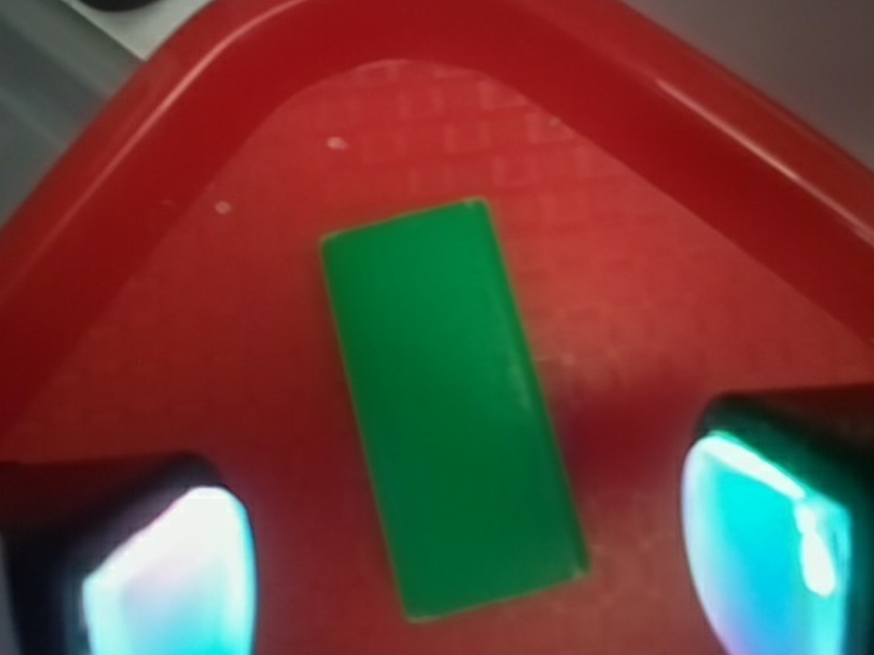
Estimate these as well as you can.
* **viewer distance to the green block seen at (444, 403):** 88 mm
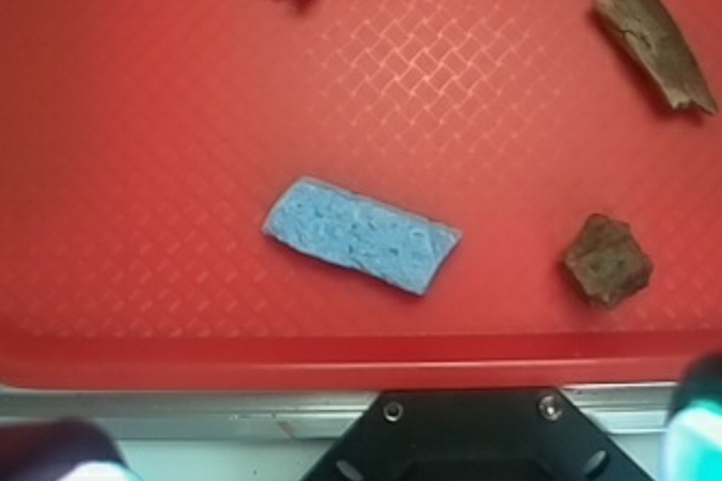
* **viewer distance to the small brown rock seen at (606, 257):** 270 mm
